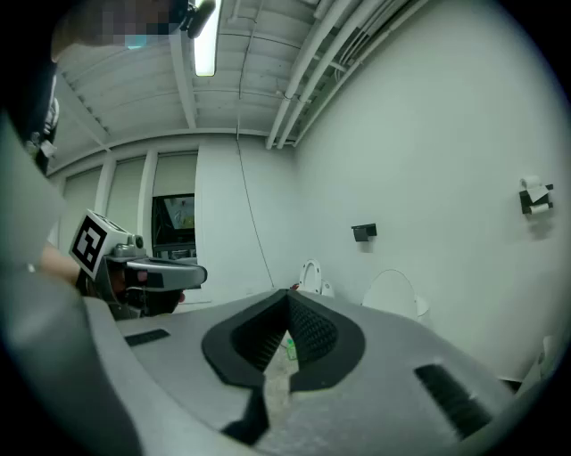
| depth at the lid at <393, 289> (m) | 0.57 |
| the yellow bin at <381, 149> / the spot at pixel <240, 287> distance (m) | no yellow bin visible |
